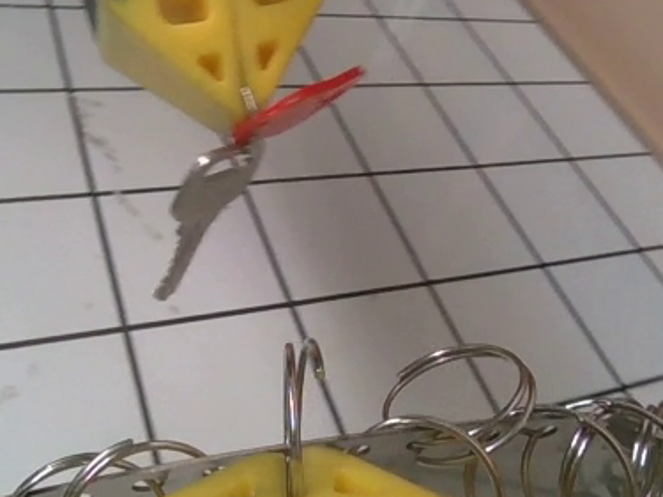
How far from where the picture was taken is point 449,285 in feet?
1.551

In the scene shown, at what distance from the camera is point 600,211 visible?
0.577 m

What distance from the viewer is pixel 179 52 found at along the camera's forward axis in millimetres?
135

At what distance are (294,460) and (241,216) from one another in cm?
37.5

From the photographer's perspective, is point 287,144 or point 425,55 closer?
point 287,144

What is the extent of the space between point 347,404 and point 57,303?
0.553 ft

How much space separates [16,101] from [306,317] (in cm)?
24.4

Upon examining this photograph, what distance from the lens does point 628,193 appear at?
606 mm

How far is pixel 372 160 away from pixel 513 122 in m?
0.165

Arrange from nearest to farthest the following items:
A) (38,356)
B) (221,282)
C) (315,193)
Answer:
(38,356) < (221,282) < (315,193)

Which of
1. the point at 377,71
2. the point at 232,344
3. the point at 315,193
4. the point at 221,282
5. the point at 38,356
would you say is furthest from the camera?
the point at 377,71

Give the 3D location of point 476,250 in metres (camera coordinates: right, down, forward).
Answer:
(0.102, 0.001, 0.502)

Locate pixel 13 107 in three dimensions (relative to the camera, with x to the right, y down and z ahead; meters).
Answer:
(-0.213, -0.095, 0.451)

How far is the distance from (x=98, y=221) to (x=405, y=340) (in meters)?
0.200

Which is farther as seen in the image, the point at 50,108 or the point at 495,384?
the point at 50,108

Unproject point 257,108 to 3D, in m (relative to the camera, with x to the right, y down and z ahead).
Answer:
(-0.016, -0.029, 0.145)

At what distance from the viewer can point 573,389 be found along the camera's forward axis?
449 mm

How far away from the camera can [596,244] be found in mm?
549

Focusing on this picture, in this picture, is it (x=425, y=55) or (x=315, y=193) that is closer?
(x=315, y=193)

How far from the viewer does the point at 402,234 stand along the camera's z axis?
0.490 meters

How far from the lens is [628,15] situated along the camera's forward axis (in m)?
0.712

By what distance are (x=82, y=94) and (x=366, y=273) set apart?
234mm

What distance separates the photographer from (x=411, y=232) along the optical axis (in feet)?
1.619
